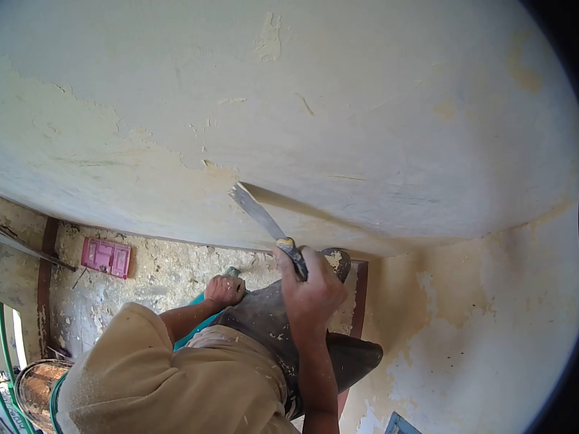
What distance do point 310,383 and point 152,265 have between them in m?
0.915

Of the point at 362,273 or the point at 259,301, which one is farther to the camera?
the point at 362,273

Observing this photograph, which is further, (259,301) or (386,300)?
(386,300)

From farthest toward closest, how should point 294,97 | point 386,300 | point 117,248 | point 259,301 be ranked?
point 117,248
point 386,300
point 259,301
point 294,97

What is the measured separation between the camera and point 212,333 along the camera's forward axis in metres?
0.418

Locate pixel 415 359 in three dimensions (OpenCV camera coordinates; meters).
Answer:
(0.395, 0.413, 0.482)

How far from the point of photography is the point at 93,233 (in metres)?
0.851

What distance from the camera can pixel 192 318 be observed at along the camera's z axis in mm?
378

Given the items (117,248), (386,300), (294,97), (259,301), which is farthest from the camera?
(117,248)

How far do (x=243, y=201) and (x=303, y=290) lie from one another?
0.429ft

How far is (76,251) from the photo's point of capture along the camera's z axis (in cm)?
80.5

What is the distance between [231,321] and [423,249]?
0.569 meters

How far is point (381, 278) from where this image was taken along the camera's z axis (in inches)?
32.15

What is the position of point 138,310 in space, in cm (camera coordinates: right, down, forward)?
(-14.9, 9.6, 17.1)

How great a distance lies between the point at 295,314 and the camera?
263 millimetres

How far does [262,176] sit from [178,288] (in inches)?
35.19

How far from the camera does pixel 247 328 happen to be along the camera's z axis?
0.438 meters

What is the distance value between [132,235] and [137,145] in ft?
3.162

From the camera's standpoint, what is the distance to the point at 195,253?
943 millimetres

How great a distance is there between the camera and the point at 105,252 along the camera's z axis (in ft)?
2.719

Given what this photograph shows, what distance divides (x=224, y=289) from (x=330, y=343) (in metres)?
0.338

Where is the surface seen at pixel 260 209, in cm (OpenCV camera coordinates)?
(-3.4, -0.8, 26.1)
